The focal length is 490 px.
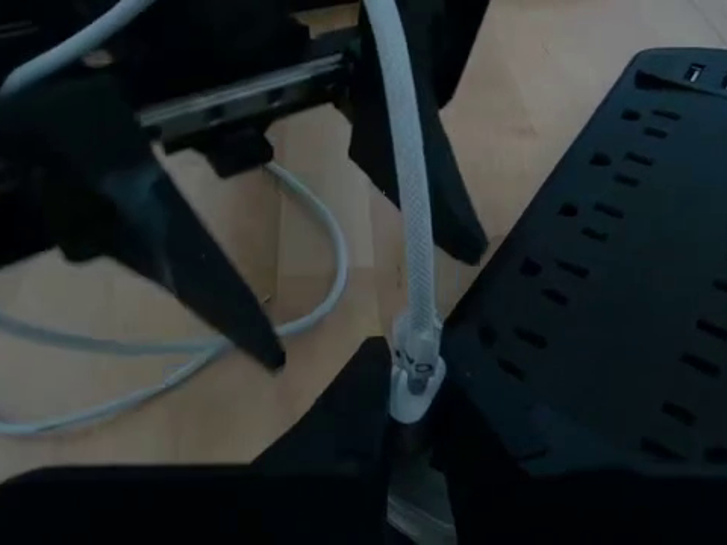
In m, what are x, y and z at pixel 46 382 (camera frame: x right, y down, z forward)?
(-0.090, 0.031, 0.138)

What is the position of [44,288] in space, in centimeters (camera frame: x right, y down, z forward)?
(-10.7, 0.5, 16.3)

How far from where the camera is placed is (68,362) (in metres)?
0.140

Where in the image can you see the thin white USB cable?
(408, 197)

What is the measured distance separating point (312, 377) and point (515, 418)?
0.075 meters

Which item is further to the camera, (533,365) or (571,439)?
(533,365)

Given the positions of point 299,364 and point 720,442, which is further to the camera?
point 299,364

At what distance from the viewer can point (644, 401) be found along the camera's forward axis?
10.0 cm

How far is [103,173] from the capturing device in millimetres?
89

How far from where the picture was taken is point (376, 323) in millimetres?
140

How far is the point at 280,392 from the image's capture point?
132 mm

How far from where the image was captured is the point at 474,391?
0.078m

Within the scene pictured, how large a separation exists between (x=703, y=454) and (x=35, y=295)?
19.0 cm

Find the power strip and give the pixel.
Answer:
[647,259]

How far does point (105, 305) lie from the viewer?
15.0 centimetres

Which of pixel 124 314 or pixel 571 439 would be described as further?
pixel 124 314

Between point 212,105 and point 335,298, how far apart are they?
62mm

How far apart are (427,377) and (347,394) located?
0.016m

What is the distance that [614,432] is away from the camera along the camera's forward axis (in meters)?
0.098
